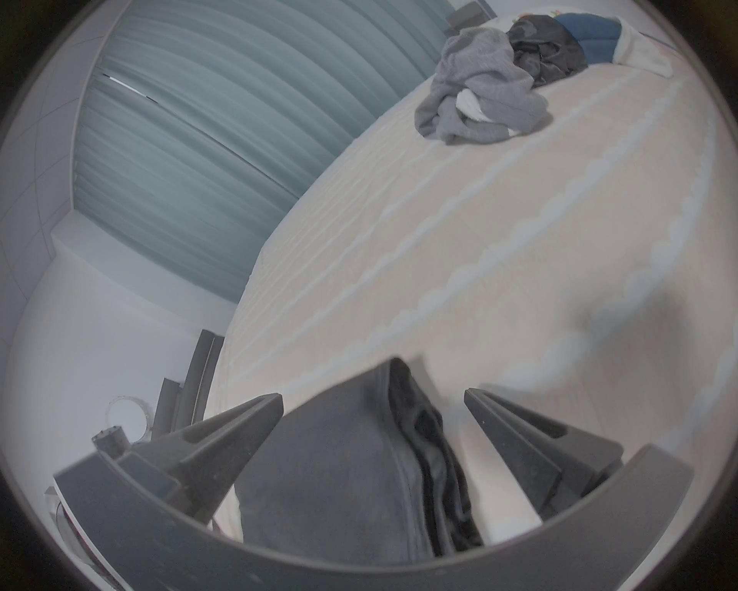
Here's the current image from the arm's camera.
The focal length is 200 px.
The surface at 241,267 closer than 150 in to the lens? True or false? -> True.
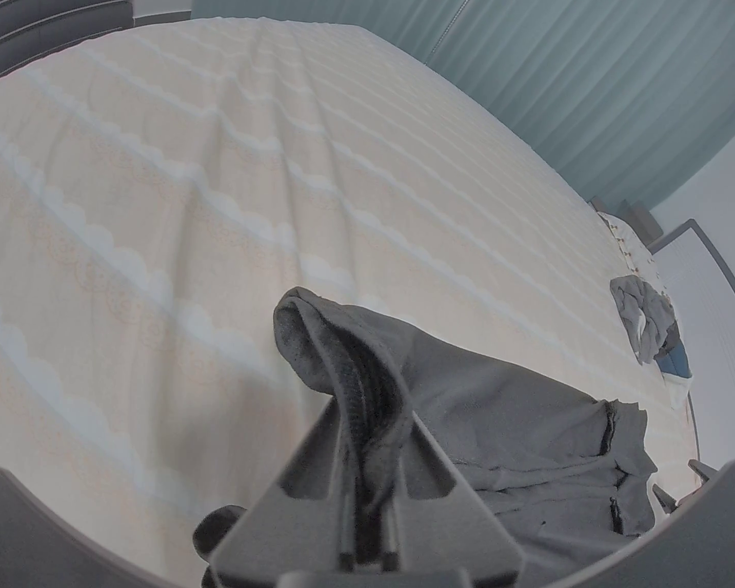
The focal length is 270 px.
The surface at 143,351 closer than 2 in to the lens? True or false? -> False.
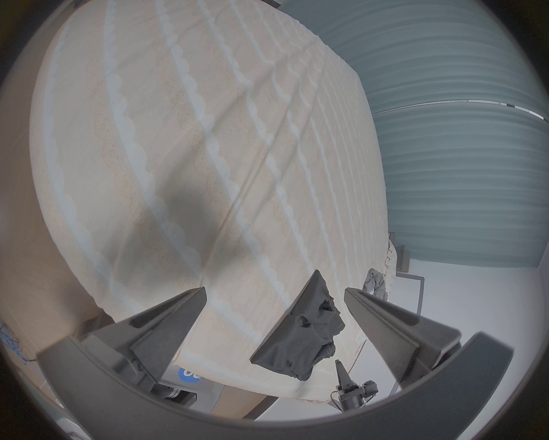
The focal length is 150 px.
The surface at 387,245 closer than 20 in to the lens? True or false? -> False.
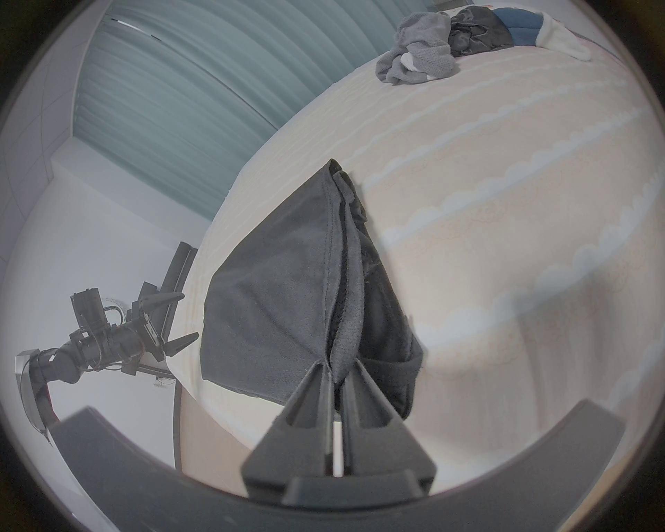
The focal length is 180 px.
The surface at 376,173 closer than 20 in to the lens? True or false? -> True.
